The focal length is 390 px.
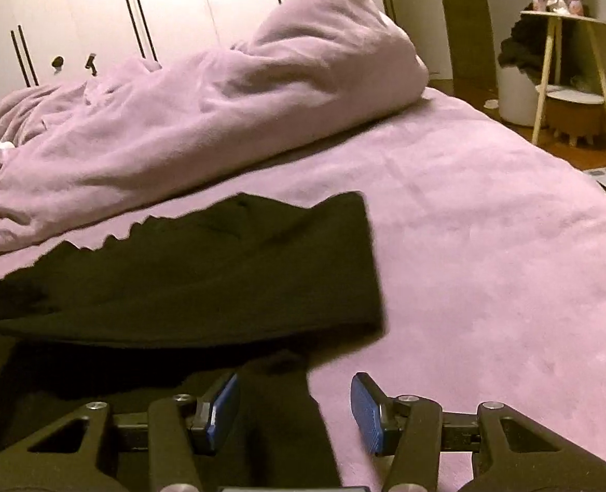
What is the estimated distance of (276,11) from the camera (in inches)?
21.30

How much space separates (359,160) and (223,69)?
0.267 m

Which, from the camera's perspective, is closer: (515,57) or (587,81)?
(587,81)

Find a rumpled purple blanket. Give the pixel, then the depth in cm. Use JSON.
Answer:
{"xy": [196, 115], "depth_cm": 52.6}

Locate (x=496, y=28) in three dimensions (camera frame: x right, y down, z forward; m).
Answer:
(1.439, -1.676, 2.310)

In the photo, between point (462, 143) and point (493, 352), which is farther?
point (462, 143)

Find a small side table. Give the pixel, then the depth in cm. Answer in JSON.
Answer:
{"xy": [573, 95], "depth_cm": 145.1}

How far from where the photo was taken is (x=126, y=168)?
504mm

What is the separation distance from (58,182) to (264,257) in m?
0.470

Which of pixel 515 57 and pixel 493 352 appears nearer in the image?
pixel 493 352

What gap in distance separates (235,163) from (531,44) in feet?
6.342

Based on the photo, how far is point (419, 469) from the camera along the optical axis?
5.9 centimetres

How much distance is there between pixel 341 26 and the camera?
1.595 ft

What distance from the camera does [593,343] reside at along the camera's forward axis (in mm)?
160

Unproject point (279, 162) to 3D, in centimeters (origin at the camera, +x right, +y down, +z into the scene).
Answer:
(-3.1, -11.5, 51.9)

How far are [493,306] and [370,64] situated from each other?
1.368 ft

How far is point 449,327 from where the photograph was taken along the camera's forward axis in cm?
20.5

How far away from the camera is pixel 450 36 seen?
3.006 metres

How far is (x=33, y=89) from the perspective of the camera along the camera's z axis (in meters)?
0.886

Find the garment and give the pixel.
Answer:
(211, 276)
